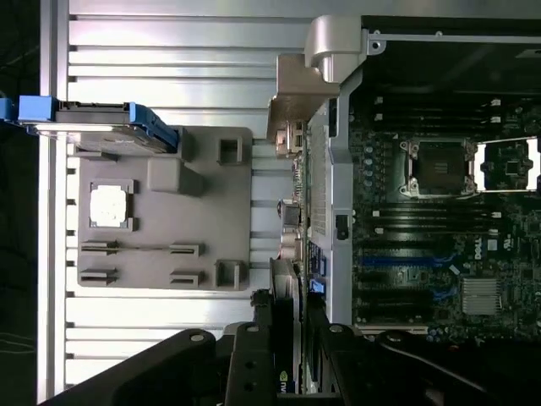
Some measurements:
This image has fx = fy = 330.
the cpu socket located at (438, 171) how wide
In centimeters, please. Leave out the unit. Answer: 8.4
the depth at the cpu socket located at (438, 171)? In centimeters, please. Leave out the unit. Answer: 41.2
